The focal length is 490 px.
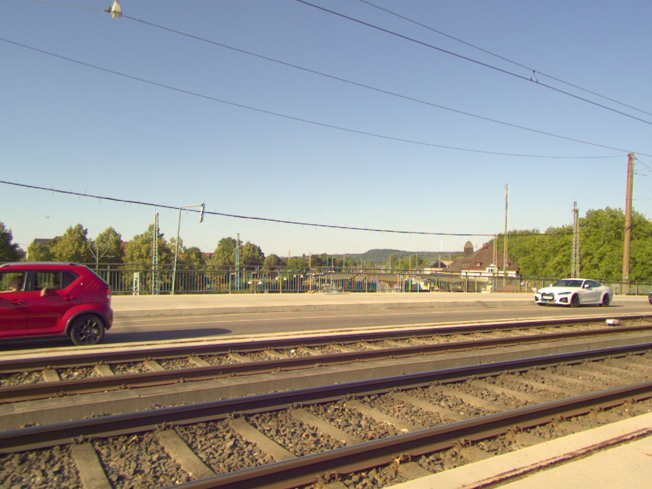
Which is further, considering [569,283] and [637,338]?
[569,283]

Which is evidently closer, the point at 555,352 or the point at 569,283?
the point at 555,352

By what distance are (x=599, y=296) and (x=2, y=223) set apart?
7524 cm

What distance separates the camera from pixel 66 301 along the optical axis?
27.9ft

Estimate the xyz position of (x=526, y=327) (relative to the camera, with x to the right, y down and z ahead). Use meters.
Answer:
(4.61, 1.86, 11.64)

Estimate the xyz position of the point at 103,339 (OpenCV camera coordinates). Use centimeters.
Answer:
(-440, 180, 922)

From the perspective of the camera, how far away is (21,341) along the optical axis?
8.71m

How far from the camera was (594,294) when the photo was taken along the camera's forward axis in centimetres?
2605

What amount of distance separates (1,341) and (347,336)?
20.0 feet

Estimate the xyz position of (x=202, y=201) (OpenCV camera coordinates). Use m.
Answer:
(-4.90, -1.62, 18.87)

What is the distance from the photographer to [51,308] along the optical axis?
8383mm

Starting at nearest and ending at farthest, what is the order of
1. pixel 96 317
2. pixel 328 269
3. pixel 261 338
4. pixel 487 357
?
pixel 487 357
pixel 261 338
pixel 96 317
pixel 328 269

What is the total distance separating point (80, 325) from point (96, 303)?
0.48 meters

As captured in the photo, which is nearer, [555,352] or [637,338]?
[555,352]

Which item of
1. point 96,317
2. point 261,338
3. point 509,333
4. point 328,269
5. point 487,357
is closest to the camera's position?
point 487,357

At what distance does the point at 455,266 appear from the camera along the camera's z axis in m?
29.7

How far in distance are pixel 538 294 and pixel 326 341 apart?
19606 mm

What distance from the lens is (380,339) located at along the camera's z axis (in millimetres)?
9305

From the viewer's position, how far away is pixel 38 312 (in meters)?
8.24

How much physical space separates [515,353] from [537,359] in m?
0.60

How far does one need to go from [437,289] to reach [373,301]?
8.58 metres

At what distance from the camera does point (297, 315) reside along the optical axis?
568 inches

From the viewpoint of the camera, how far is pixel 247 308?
654 inches
